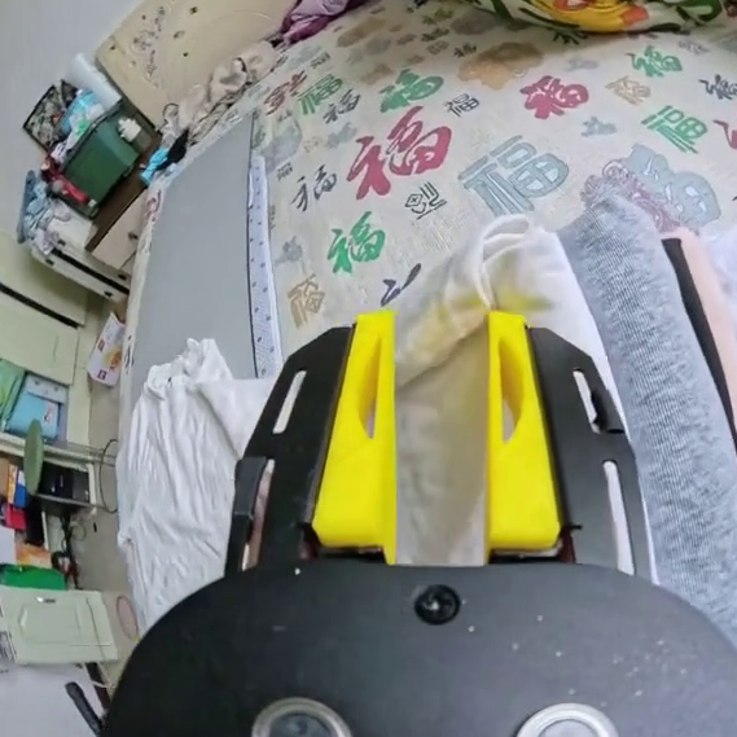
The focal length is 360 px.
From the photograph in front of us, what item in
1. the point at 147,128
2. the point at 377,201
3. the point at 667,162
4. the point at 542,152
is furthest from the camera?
the point at 147,128

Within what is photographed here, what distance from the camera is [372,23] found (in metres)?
0.985

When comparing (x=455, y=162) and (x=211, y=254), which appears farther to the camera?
(x=211, y=254)

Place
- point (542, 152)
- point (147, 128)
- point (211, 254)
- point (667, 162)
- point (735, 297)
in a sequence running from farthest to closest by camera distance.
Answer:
1. point (147, 128)
2. point (211, 254)
3. point (542, 152)
4. point (667, 162)
5. point (735, 297)

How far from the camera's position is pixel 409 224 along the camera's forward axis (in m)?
0.590

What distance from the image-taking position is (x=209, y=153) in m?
1.206

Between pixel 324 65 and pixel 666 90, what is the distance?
110.7 cm

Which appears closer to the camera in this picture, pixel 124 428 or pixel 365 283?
pixel 365 283

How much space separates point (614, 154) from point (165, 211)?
4.759 ft

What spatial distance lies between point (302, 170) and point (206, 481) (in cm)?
73.2

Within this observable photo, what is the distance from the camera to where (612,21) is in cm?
41.8

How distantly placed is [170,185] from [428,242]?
4.341 ft

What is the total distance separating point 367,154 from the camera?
2.345 feet

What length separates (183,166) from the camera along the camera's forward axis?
1313mm

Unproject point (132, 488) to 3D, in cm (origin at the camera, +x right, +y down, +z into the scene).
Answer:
(-61.4, 31.7, 83.2)

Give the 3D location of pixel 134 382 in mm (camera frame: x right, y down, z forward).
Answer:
(-690, 58, 975)

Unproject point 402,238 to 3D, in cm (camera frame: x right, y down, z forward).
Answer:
(5.3, -21.8, 58.9)

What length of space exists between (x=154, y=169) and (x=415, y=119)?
1.411 meters

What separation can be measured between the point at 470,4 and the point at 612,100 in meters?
0.683

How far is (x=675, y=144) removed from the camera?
0.367m

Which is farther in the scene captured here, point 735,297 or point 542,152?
point 542,152

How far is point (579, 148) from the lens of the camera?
0.458 meters

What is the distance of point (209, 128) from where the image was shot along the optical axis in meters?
1.331
